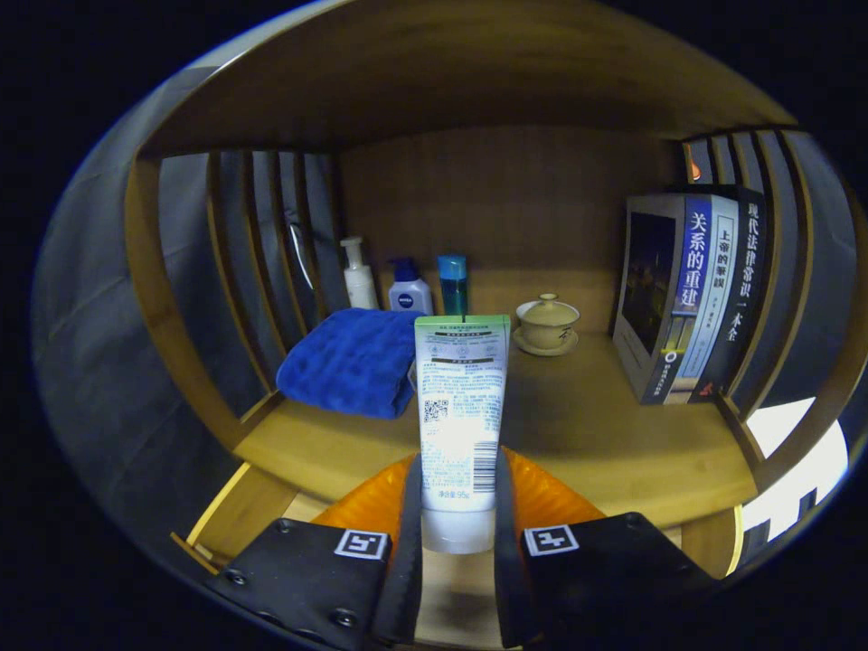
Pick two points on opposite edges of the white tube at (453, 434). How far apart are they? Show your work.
Actual span ≈ 3.5 cm
Edges: (419, 435), (499, 434)
Span in the image = √((499 - 419)² + (435 - 434)²) = 80 px
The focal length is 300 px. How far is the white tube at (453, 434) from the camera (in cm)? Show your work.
Depth = focal length · actual span / span in the image = 300 · 3.5 / 80 = 13.1 cm
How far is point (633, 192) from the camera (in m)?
0.334
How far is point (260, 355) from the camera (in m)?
0.344
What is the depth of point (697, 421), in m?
0.269
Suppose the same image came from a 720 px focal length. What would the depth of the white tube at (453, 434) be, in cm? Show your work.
Depth = focal length · actual span / span in the image = 720 · 3.5 / 80 = 31.5 cm
